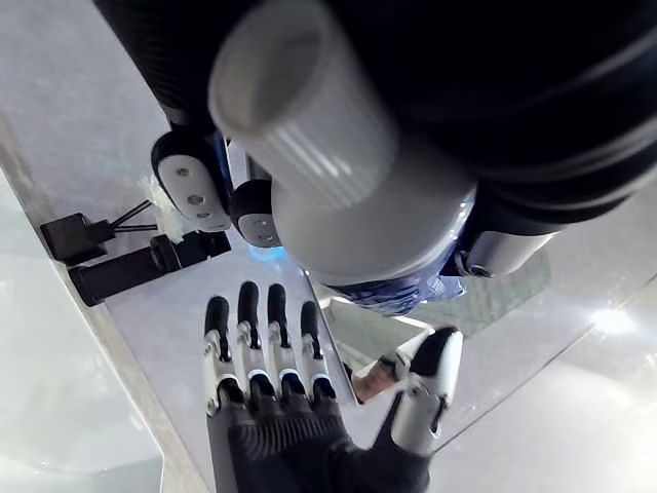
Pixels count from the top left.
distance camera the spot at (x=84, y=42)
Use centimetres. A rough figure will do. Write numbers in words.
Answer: thirty-nine centimetres
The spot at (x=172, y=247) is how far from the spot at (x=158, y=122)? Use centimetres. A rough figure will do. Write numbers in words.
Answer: twenty centimetres
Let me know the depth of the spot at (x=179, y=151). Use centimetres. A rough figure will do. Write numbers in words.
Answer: eight centimetres
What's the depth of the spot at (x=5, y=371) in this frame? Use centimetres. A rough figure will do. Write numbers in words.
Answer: twenty-six centimetres
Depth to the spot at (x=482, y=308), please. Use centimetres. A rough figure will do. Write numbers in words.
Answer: seventy-two centimetres
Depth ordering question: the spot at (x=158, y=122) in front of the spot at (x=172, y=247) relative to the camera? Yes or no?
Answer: no
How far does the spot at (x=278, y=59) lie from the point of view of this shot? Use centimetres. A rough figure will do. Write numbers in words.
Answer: five centimetres
